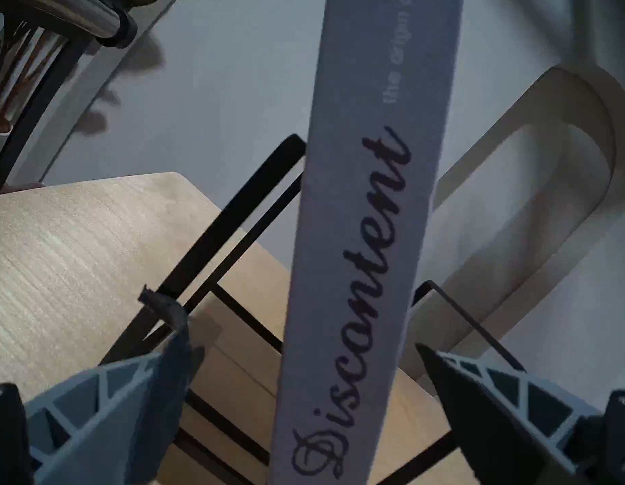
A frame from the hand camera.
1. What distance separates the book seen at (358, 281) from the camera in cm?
7.8
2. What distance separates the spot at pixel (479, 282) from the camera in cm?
161.7
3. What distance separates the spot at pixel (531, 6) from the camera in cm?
114.5
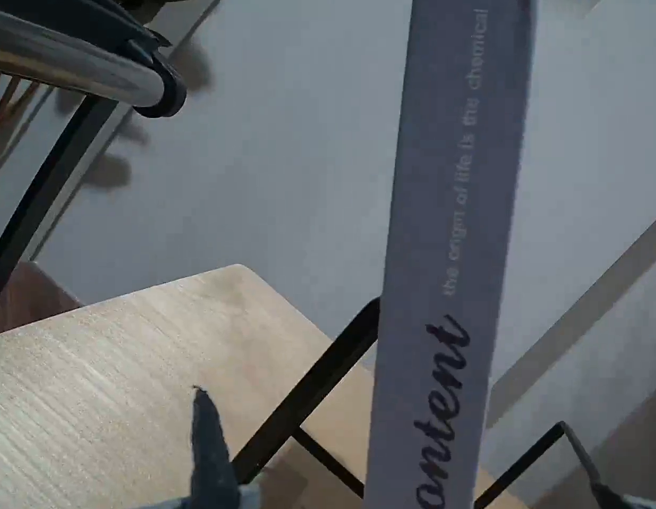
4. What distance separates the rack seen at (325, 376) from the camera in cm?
16.0
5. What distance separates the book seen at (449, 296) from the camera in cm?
12.1
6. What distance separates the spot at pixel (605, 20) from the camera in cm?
121.3
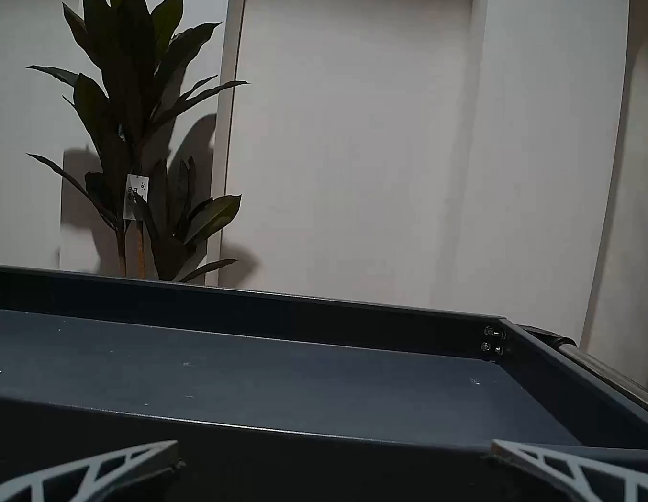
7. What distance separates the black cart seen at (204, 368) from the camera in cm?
43.5
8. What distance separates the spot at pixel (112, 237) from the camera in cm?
152.0
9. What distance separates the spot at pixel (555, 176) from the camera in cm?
148.6
